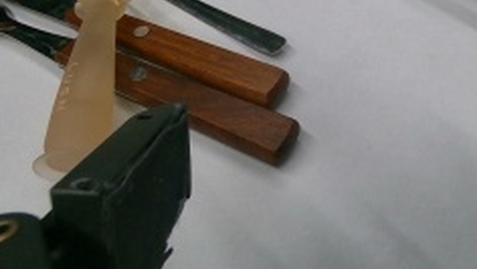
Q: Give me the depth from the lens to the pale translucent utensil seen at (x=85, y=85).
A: 5.8 inches.
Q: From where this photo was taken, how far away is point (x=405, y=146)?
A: 5.6 inches.
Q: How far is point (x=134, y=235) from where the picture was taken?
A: 2.7 inches.
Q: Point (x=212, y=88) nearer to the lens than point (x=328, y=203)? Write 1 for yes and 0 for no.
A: 0
